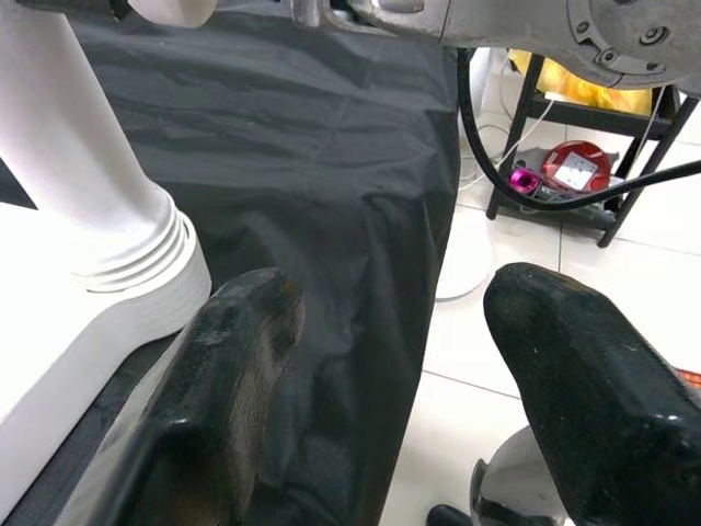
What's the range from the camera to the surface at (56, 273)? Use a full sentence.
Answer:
Along the camera's viewing axis, the surface at (56, 273) is 19.1 centimeters out.
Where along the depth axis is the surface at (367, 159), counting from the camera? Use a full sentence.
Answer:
The range from the camera to the surface at (367, 159) is 29.4 centimeters.
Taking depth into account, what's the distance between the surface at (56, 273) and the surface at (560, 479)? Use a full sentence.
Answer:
The straight-line distance between the surface at (56, 273) and the surface at (560, 479) is 20.4 centimeters.
